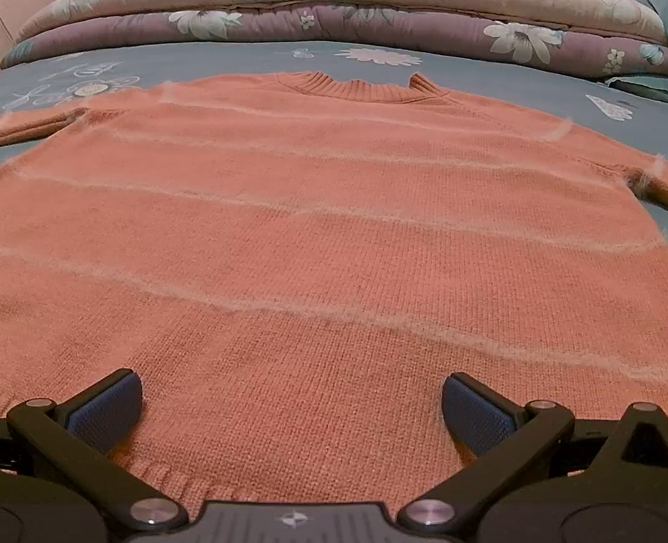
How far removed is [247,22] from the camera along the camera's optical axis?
933 millimetres

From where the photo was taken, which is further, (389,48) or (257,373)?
(389,48)

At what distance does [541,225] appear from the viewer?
24.2 cm

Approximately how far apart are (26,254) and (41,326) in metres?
0.07

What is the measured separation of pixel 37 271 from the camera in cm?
19.6

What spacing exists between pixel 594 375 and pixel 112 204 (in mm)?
262

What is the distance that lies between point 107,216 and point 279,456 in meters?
0.18

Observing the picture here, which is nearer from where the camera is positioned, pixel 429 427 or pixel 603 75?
pixel 429 427

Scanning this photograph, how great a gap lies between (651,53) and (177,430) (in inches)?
42.07

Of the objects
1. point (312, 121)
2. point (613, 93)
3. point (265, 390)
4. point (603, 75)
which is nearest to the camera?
point (265, 390)

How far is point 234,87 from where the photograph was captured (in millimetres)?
485

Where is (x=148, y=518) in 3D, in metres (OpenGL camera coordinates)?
(-0.024, -0.034, -0.054)

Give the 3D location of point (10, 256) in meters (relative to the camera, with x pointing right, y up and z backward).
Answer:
(-0.170, 0.008, -0.205)

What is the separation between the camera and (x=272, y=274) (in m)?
0.20

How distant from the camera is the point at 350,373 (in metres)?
0.15

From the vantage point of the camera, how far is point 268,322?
175 mm

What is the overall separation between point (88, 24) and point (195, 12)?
1.081ft

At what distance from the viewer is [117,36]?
986 mm

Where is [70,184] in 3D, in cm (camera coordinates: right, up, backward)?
(-17.6, 5.9, -27.6)

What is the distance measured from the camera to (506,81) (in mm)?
648

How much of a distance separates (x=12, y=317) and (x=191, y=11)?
1033 millimetres

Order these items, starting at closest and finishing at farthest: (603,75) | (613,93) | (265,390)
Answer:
(265,390), (613,93), (603,75)

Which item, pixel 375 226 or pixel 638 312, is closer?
pixel 638 312
